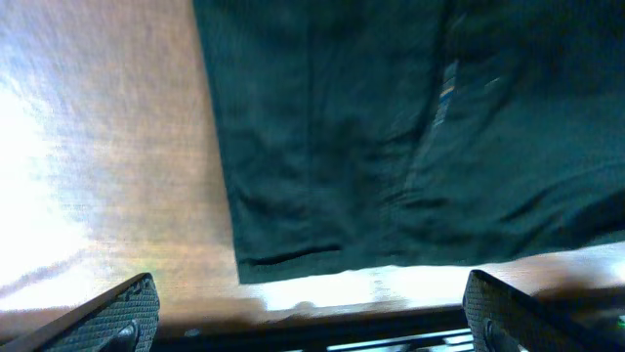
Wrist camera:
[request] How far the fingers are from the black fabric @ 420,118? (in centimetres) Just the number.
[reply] 11.0
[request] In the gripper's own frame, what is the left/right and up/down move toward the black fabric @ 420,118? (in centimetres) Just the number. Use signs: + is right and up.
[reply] (5.6, 2.7)
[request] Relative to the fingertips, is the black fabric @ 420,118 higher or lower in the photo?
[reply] higher
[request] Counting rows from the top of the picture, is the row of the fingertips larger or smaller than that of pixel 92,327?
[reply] smaller
